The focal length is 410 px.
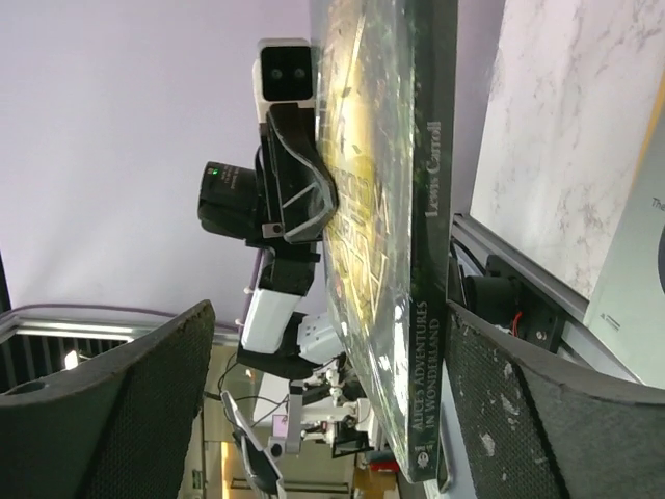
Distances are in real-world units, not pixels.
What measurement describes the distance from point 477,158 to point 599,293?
1.617ft

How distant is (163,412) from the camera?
10.2 centimetres

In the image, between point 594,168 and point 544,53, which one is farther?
point 544,53

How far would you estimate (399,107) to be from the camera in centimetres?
12.2

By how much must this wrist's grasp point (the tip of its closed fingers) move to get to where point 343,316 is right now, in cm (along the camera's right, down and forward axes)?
(1.0, 1.8, 9.1)

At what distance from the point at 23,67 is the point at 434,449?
910 mm

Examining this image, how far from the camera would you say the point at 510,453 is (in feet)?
0.295

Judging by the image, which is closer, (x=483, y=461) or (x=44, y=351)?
(x=483, y=461)

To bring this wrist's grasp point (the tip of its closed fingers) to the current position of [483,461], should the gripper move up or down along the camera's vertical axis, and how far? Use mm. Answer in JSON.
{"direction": "down", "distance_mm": 34}

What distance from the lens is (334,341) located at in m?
0.578

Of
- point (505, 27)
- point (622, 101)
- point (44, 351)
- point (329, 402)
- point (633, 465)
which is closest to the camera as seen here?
point (633, 465)

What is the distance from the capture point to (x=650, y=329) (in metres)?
0.271

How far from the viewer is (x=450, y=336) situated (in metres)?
0.133

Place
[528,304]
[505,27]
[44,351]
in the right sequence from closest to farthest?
1. [528,304]
2. [505,27]
3. [44,351]

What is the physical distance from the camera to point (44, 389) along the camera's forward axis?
73 mm

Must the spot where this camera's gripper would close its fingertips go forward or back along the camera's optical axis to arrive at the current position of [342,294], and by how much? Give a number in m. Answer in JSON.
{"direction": "forward", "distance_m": 0.086}

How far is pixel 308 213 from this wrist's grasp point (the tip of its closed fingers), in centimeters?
13.0

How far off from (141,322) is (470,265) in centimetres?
68.4

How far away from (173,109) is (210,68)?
10.3cm

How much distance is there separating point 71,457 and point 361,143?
13.9 cm

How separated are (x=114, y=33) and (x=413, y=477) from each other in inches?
32.59

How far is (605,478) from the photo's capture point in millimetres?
62

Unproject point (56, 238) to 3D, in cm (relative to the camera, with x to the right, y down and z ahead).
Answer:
(-55.8, -2.4, 82.0)

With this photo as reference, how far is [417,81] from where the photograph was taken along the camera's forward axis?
4.49 inches

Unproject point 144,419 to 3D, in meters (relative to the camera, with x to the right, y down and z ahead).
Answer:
(-0.042, 0.038, 0.092)

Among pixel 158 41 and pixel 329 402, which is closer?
pixel 158 41

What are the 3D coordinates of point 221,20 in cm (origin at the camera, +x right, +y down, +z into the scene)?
(-18.8, -39.9, 69.8)
